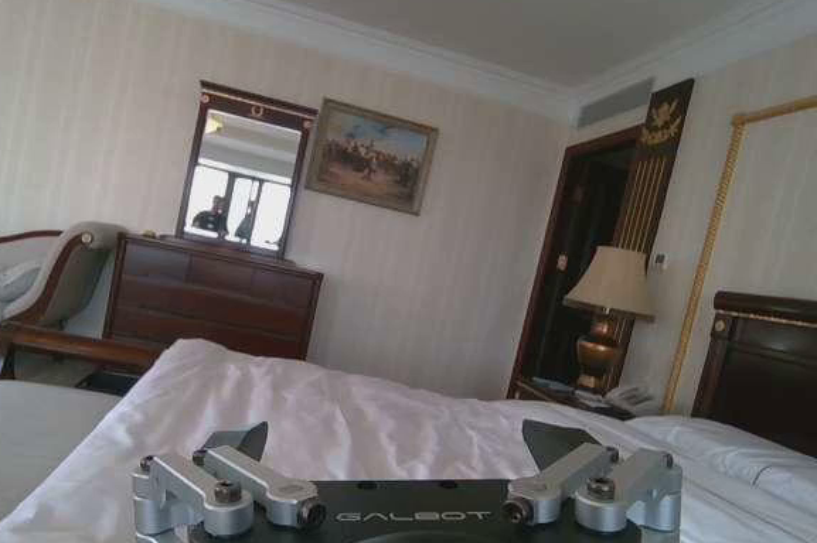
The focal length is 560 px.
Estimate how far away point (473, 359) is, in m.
4.036
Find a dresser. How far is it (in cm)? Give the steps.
Location: (180, 289)
Endpoints: (113, 285), (314, 307)
Size in pixels = √((314 − 113)² + (307 − 285)²) = 202 px
Physical size ≈ 112.6 cm
Distance = focal length × physical size ÷ size in pixels = 560 × 112.6 ÷ 202 = 312.2 cm
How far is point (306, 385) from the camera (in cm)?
153.2
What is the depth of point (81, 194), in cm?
343.1
